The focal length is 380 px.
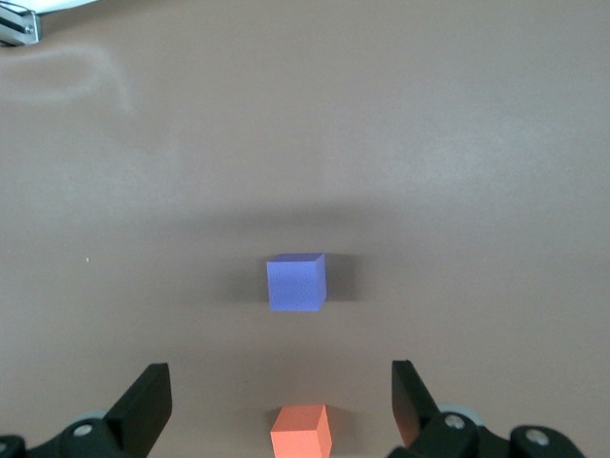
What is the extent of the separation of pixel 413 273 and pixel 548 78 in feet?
0.874

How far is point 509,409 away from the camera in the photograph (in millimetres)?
466

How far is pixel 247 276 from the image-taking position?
0.520 metres

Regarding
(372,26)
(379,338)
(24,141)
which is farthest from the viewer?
(24,141)

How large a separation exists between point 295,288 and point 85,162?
1.215ft

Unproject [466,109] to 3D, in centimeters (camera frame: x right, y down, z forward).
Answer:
(18.8, -13.9, 43.4)

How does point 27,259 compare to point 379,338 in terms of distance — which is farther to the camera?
point 27,259

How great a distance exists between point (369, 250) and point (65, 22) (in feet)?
1.743

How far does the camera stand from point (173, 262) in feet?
1.777

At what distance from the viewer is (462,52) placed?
428 millimetres

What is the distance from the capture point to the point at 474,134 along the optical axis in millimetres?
436

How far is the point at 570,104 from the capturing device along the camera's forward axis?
1.348ft

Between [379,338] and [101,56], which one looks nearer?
[379,338]

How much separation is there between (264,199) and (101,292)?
0.302m

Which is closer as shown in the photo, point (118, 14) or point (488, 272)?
point (488, 272)

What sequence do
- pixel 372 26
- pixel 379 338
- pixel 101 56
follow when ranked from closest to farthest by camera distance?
pixel 372 26
pixel 379 338
pixel 101 56

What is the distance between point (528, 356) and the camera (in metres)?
0.453

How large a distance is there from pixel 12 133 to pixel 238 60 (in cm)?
38.0

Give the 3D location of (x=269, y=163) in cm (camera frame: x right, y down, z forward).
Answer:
(-4.6, -8.5, 49.3)

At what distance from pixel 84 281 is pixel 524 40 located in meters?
0.672

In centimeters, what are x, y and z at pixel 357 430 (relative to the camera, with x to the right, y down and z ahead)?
(7.3, 27.8, 51.3)

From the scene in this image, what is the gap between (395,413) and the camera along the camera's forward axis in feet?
0.465

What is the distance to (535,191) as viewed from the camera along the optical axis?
1.408ft
